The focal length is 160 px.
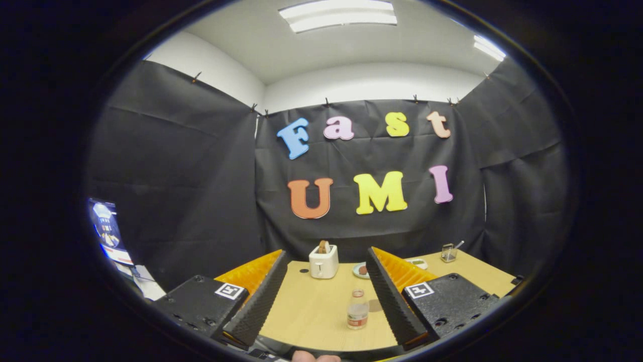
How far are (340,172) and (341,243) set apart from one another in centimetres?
54.7

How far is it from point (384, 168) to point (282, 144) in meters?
0.81

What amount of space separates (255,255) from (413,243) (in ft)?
3.60

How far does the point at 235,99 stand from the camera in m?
1.10

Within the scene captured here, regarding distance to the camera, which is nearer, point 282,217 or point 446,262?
point 446,262

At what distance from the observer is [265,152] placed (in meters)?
1.23

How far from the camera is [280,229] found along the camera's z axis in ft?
3.49

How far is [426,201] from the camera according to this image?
982mm

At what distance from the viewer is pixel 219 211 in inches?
34.03

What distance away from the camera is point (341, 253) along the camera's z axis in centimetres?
98.7

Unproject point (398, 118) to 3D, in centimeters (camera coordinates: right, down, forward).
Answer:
(58.6, -64.0, 113.4)

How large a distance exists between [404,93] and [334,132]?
3.374ft

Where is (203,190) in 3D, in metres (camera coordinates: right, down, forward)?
(-0.740, 0.020, 0.795)

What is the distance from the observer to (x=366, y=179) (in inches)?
42.64

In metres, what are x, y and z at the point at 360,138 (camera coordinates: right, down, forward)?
(0.259, -0.413, 1.148)

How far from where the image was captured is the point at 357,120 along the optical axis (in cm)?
118.8

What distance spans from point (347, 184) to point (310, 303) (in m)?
0.84

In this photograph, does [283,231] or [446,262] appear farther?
[283,231]

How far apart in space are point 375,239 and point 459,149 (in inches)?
42.51

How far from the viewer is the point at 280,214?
1093 millimetres

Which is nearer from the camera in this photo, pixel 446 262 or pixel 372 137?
pixel 446 262
